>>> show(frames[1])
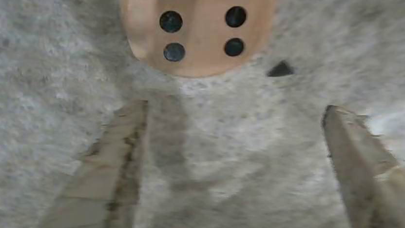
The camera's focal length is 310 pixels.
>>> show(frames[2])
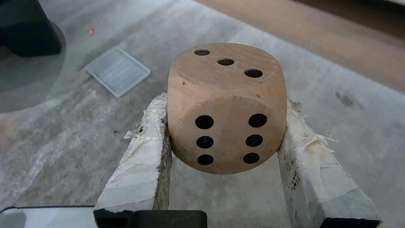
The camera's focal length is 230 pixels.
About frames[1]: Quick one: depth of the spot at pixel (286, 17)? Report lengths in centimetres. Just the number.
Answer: 15.3
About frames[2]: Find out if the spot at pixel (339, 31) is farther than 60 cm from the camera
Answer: Yes.
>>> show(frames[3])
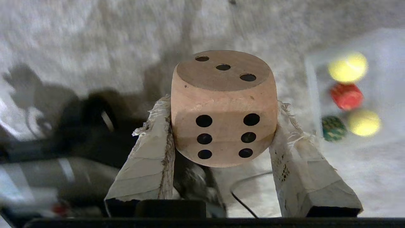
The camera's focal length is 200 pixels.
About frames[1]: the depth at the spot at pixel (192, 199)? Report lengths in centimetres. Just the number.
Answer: 24.8
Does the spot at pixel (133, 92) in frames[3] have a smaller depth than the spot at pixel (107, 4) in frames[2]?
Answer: Yes.
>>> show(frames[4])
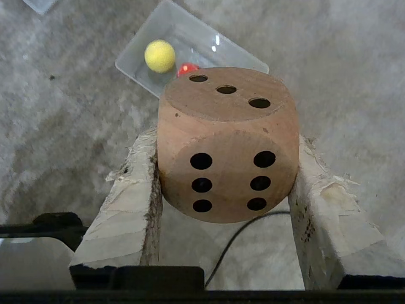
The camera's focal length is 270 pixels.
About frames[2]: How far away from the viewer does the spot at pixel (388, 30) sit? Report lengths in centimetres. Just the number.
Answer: 103.1
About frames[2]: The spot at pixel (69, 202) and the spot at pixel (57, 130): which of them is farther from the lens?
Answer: spot at pixel (57, 130)
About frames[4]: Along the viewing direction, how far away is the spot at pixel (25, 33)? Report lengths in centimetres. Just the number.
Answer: 64.6
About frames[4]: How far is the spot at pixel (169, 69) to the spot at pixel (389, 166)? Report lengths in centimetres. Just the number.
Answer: 52.4
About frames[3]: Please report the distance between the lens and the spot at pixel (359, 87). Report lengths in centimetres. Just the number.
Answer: 47.5
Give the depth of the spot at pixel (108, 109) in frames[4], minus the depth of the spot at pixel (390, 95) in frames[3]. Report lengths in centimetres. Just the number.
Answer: 13.6
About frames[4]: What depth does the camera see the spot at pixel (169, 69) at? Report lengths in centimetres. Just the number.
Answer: 61.0
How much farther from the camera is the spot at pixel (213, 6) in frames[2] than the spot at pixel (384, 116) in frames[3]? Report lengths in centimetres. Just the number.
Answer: 73.7
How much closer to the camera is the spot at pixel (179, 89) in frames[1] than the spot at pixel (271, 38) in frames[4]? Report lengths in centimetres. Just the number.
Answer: 43.3
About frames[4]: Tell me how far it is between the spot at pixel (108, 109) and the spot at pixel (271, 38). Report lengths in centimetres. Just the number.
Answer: 40.1
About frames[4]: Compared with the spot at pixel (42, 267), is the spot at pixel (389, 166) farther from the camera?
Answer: Yes.
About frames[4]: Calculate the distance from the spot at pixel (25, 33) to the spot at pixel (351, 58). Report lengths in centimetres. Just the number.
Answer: 76.1
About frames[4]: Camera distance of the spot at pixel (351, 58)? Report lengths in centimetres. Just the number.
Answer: 59.7
